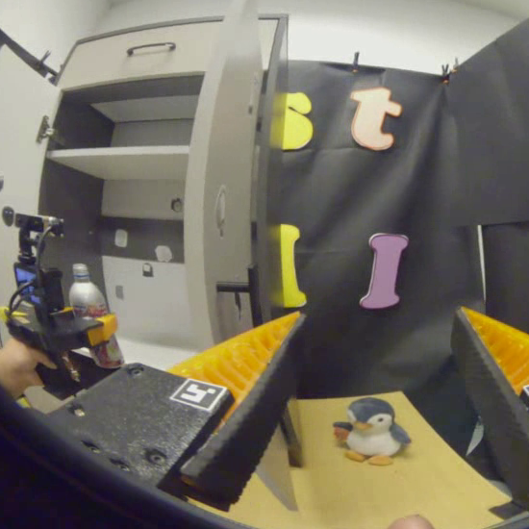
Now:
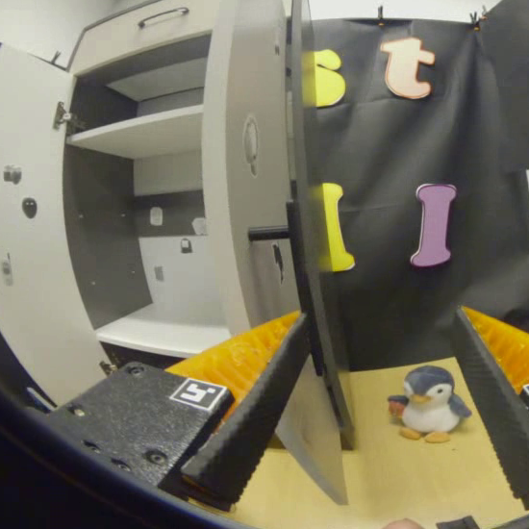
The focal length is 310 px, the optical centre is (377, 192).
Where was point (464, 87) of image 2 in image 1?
[426, 140]
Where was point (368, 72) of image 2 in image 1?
[336, 119]
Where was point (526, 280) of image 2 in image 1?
hidden
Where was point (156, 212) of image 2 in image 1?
[121, 234]
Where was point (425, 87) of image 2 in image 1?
[388, 138]
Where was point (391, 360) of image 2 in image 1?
[336, 391]
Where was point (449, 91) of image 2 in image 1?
[411, 144]
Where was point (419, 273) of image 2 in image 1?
[368, 314]
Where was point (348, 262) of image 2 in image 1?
[300, 299]
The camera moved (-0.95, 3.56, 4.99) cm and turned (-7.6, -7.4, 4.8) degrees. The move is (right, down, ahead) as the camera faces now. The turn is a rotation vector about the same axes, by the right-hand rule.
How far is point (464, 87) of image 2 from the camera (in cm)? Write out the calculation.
Match in image 1: (426, 140)
Lens distortion: too large to triangulate
Depth ≈ 101.1 cm
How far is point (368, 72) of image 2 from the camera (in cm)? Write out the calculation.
Match in image 1: (336, 119)
Lens distortion: too large to triangulate
Depth ≈ 101.7 cm
